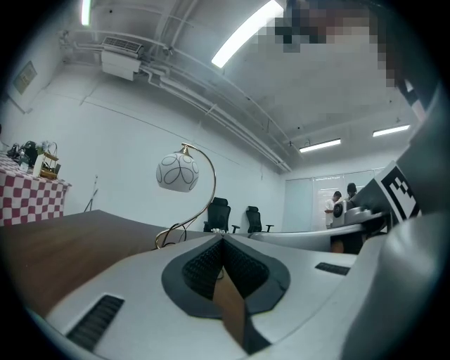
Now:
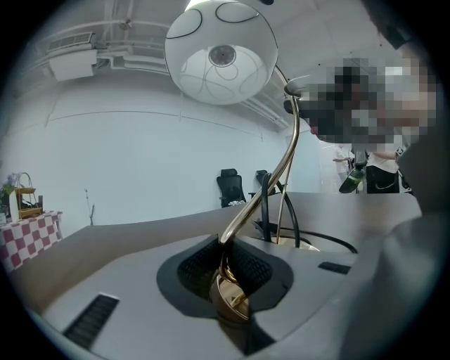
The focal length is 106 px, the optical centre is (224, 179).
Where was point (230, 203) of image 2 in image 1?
[212, 229]
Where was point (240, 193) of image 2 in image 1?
[225, 223]
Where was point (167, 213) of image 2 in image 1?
[155, 220]
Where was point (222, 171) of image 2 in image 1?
[215, 198]
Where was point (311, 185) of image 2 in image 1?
[301, 231]
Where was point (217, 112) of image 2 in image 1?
[226, 146]
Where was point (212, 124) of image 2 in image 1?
[218, 155]
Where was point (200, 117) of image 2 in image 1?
[209, 147]
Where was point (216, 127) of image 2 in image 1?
[221, 159]
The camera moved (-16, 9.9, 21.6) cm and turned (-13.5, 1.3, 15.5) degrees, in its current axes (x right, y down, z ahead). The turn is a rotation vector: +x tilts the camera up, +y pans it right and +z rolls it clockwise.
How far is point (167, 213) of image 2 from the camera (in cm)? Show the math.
Match in image 1: (155, 220)
Lens distortion: too large to triangulate
Depth by eye: about 142.4 cm
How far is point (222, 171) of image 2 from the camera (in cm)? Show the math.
Match in image 1: (215, 198)
Lens distortion: small
Without the rotation = (215, 198) rotated by (13.5, -1.3, -15.5) degrees = (215, 175)
Disparity in x = 215 - 222 = -7 px, too small to triangulate
Depth by eye: about 199.8 cm
